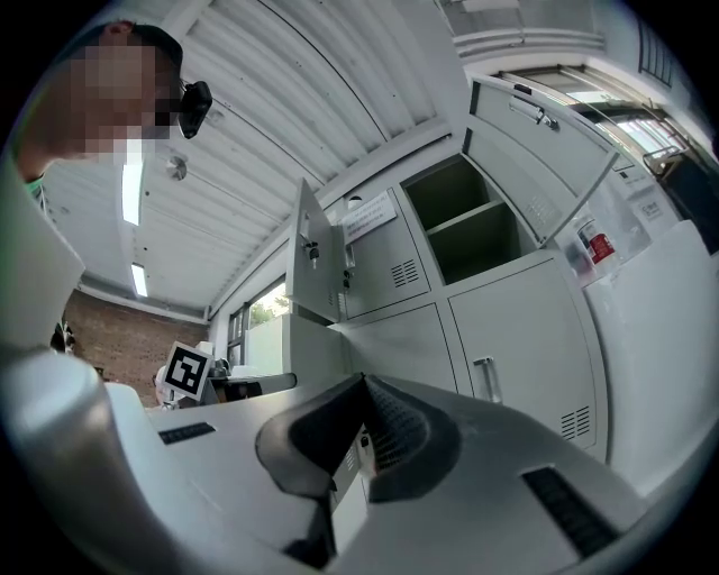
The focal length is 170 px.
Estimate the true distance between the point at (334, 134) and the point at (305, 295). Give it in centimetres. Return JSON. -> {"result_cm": 152.3}
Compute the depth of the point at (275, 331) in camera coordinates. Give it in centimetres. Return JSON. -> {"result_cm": 216.5}
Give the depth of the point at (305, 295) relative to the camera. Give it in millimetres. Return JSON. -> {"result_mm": 351}
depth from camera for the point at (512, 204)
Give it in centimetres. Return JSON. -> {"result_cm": 31.7}
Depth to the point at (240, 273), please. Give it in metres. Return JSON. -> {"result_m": 2.379}
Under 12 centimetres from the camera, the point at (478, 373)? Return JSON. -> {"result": false}
